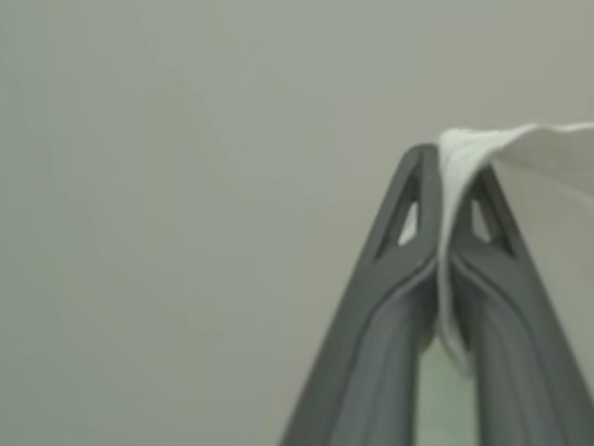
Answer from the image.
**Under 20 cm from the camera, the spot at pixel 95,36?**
Nope.

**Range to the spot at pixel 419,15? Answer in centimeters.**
Close to 34.9 cm.

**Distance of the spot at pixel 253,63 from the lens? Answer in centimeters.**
It's 37.0 cm away.

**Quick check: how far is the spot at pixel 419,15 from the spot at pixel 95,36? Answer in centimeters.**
About 19.3 cm.

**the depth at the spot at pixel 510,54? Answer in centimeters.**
34.7 cm, roughly.

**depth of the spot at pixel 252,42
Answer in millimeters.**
The depth is 368 mm.

